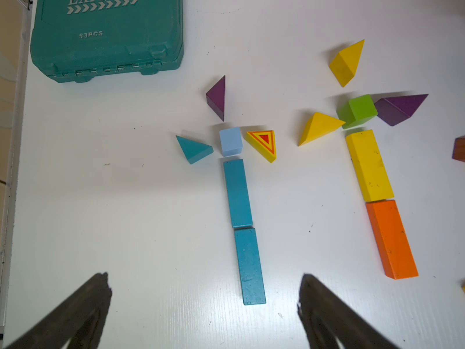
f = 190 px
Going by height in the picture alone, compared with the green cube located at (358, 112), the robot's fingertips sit lower.
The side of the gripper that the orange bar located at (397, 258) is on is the right.
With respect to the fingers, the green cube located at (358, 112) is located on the right.
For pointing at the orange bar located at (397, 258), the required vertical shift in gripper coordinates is down.
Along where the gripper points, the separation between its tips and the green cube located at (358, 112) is 20.7 cm.
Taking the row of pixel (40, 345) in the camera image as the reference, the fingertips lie above it.
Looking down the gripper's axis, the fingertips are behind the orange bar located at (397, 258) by 11.0 cm.
